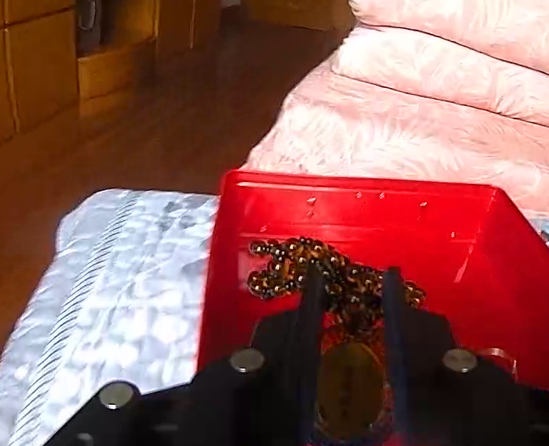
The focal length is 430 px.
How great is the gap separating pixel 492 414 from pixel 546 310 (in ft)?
0.88

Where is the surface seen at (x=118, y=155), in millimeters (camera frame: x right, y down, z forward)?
(-595, -239, 1533)

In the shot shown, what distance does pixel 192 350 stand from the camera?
277 mm

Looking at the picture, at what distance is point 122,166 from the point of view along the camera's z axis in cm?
147.4

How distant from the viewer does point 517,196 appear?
699 mm

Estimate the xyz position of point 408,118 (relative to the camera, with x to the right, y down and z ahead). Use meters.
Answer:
(0.261, -0.205, 0.794)

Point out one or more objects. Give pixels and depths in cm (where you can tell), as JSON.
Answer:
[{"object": "pink bed", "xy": [420, 131], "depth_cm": 76.2}, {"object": "white quilted cloth", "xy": [106, 277], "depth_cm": 32.2}, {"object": "red plastic box", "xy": [420, 221], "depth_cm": 37.1}, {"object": "oval amber pendant", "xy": [346, 388], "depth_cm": 10.9}, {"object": "wooden sideboard", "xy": [37, 46], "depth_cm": 133.8}, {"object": "brown beaded necklace", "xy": [295, 263]}]

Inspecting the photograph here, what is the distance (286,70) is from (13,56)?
1694 millimetres

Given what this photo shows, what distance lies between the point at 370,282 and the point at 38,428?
22.5 cm

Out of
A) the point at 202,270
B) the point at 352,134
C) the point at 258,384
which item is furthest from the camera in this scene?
the point at 352,134

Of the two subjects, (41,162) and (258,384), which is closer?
(258,384)

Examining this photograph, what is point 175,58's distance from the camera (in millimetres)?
2336

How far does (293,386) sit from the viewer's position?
80 mm

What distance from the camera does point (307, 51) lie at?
299.5 centimetres

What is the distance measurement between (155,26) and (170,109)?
0.55m

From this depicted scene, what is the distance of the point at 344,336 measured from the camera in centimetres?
11.9

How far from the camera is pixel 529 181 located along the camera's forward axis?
2.253 ft

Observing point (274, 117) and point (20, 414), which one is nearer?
point (20, 414)
